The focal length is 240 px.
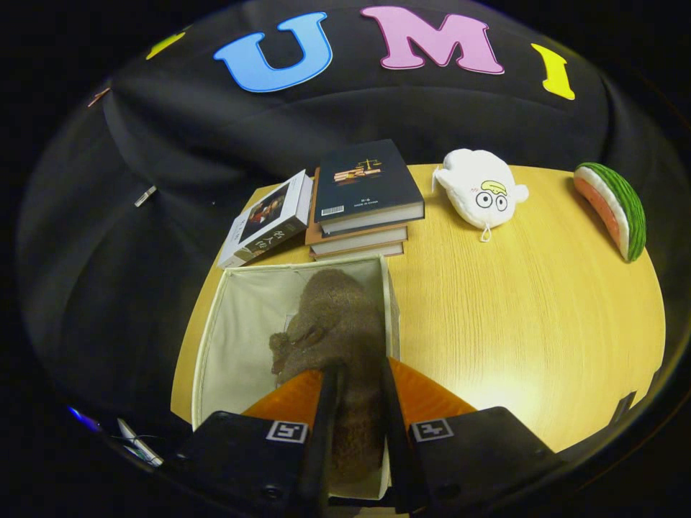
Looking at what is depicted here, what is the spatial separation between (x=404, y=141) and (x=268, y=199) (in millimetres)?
433

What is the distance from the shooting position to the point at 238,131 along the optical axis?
58.6 centimetres

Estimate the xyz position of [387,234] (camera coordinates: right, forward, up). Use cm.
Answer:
(6.8, 37.8, 4.7)

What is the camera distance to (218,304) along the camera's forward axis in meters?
0.241

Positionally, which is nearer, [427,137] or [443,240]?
[443,240]

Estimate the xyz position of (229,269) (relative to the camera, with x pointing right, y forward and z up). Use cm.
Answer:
(-14.3, 26.6, -1.3)

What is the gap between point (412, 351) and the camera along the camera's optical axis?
309 mm

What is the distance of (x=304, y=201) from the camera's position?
1.418 ft

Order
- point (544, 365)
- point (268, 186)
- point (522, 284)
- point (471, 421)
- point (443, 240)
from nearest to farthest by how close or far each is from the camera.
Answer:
point (471, 421)
point (544, 365)
point (522, 284)
point (443, 240)
point (268, 186)

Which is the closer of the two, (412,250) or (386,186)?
(386,186)

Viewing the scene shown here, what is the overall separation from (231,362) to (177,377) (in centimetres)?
35.8

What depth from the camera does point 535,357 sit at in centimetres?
23.4

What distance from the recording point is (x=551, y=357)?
221 millimetres

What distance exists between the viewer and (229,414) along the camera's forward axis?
0.217 feet

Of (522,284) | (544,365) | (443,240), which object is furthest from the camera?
(443,240)

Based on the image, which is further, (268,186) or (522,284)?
(268,186)

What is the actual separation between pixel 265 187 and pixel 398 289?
626mm

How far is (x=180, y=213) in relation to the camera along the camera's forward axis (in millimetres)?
784

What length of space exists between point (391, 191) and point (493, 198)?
0.183 m

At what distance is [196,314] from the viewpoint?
18.55 inches

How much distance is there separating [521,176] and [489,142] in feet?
0.585

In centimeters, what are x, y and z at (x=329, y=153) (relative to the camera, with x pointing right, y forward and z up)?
(-4.2, 51.5, 29.0)

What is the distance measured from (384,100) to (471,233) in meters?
0.472
